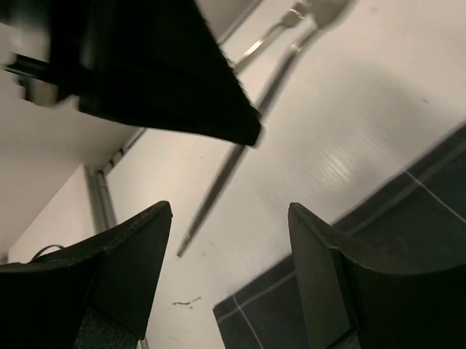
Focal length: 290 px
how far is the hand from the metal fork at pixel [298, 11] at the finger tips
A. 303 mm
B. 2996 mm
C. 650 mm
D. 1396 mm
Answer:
A
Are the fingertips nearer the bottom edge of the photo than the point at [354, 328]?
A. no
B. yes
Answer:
A
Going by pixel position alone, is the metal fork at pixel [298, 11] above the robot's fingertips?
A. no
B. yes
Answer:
B
